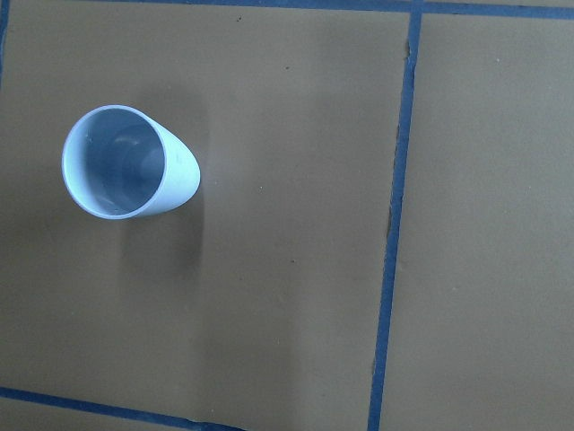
Q: How far is the spot at pixel 303,325 from me, looking through this camera, in cm? Leave out the unit.
A: 38
Q: Can you tell if the spot at pixel 527,118 is more than 83 cm away from the camera? Return a boolean.
A: false
Q: Please tell me the depth of the spot at pixel 189,206 as seen from the camera. Measure in cm. Leave out the unit.
A: 39
Q: Report the depth value at the spot at pixel 474,412. Measure in cm. Leave out the unit.
A: 36
Q: Tell me the distance from the camera to the spot at pixel 426,288. Measure in cm. Leave out the unit.
A: 36
Q: Depth to the spot at pixel 413,327, please. Measure in cm. Leave out the unit.
A: 37
Q: Tell me how far into the scene the spot at pixel 259,67 sits, measured from the camera. Measure in cm. Leave out the unit.
A: 38
